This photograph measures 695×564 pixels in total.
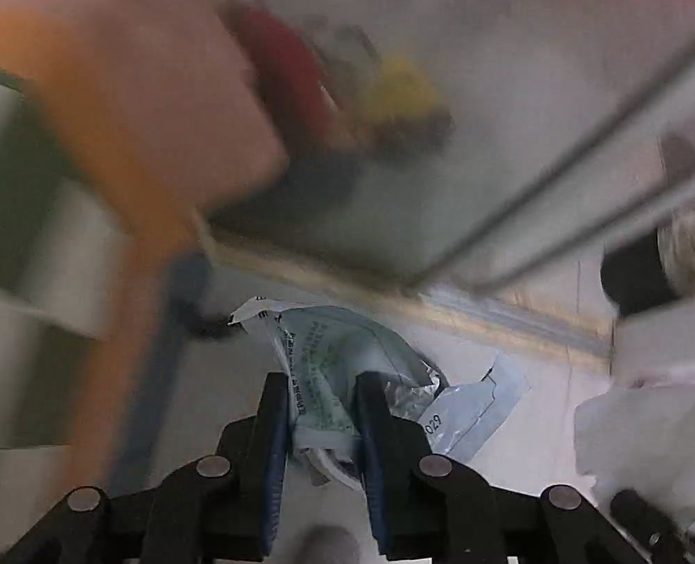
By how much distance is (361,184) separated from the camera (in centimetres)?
63.7

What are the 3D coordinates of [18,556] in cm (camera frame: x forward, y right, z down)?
(4.3, -5.4, 4.7)

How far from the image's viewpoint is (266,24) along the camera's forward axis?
0.38m

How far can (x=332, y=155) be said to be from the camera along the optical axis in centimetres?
58.2

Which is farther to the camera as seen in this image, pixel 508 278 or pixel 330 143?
pixel 508 278

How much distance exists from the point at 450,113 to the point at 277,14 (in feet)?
0.71

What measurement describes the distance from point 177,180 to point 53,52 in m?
0.15

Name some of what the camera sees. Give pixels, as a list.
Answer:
- crumpled pale blue plastic wrapper (337,365)
- towel (646,441)

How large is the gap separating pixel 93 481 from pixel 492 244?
2.075 ft

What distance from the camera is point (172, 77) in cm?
22.5

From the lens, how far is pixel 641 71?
11.40 inches

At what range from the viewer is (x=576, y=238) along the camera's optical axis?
0.66 m

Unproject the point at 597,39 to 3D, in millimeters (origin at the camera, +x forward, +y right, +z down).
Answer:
(284, 227, -211)

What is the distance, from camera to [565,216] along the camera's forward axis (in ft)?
2.01

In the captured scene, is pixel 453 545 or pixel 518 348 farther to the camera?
pixel 518 348

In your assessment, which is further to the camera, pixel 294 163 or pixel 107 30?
pixel 294 163

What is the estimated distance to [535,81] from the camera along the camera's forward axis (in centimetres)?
35.9

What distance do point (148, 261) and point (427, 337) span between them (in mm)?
774
